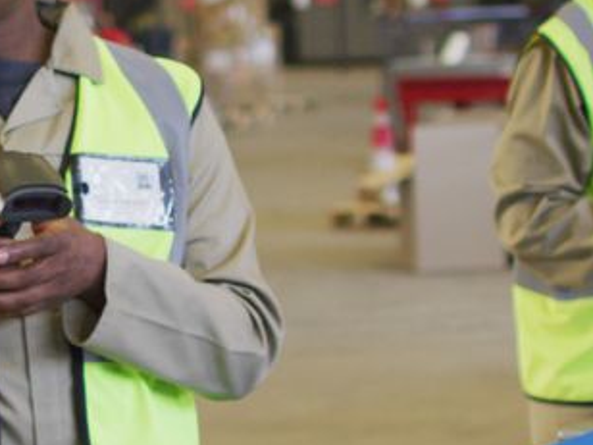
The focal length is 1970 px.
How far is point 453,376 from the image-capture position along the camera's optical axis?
271 inches

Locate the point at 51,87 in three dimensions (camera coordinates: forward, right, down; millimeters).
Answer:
(2003, -250, -138)

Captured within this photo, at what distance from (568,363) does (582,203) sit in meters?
0.24

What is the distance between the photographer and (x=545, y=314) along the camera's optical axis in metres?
2.91

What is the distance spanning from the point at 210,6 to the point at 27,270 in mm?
15997

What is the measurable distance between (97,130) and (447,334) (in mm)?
5788

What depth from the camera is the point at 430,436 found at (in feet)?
19.6

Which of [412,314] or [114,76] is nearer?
[114,76]

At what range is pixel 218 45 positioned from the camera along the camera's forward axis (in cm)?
1767

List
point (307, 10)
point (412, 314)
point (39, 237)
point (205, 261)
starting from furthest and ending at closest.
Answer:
1. point (307, 10)
2. point (412, 314)
3. point (205, 261)
4. point (39, 237)

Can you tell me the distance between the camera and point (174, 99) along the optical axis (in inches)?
81.9

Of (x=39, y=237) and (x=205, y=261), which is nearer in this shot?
(x=39, y=237)

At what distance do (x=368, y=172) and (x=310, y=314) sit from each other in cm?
401

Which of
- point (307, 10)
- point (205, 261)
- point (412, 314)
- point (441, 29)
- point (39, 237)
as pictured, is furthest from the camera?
point (307, 10)

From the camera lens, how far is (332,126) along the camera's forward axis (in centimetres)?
1741

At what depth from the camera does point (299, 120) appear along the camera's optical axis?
18.1 meters

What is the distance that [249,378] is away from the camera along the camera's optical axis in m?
2.02

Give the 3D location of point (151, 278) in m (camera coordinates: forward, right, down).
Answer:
(1.87, -0.14, 0.05)

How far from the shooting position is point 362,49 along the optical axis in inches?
954

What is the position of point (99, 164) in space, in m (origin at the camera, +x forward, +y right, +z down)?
(1.97, -0.20, -0.06)

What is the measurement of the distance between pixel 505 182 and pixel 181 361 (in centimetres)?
105

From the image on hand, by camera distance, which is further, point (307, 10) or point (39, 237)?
point (307, 10)

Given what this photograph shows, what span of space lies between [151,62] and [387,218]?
891 cm
